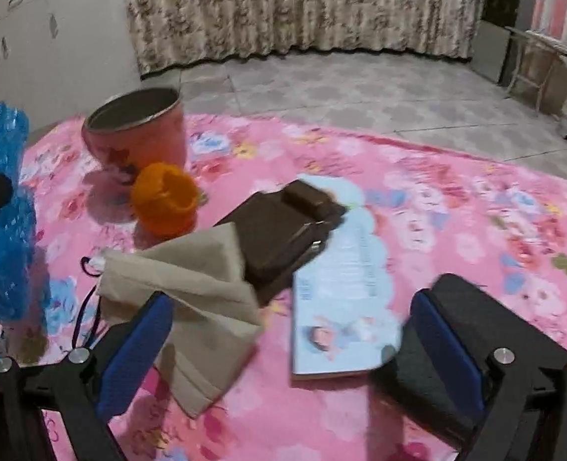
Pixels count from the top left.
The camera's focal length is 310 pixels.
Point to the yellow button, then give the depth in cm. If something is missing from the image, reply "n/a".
n/a
Is there a black flat case in this image? Return a boolean.
true
Quick one: the point at 86,11 or the point at 107,137, which is farther out from the camera?
the point at 86,11
